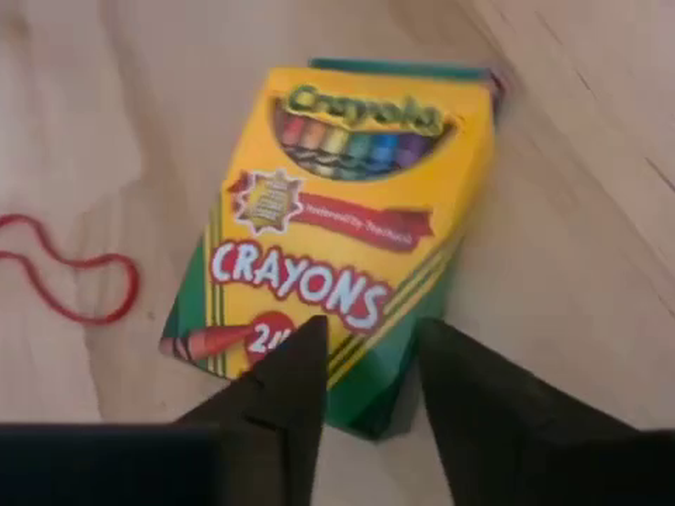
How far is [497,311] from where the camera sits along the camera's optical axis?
0.130 m

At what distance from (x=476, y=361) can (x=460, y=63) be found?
0.115 m

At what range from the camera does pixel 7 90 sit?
245mm

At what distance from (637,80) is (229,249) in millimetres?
138

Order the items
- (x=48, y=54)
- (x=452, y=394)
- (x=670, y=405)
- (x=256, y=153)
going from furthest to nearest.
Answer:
(x=48, y=54) > (x=256, y=153) > (x=670, y=405) > (x=452, y=394)

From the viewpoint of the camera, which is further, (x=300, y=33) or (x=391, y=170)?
(x=300, y=33)

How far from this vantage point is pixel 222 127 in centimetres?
18.4

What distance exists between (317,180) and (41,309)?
5.24 inches

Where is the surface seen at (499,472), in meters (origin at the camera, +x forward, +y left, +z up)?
(0.064, -0.023, -0.031)

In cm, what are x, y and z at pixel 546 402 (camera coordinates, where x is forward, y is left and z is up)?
(6.4, -3.0, -2.1)

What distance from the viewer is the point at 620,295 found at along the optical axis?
12.0cm

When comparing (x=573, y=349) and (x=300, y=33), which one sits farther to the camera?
(x=300, y=33)

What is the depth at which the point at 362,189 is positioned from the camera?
0.486 feet

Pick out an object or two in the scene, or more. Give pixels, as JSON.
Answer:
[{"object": "yellow-and-green crayon box", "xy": [329, 238]}]

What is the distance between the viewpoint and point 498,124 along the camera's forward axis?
14.4cm

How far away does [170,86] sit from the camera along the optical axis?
0.201m

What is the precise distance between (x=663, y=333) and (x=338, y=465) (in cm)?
9.5

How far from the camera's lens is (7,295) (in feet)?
0.661
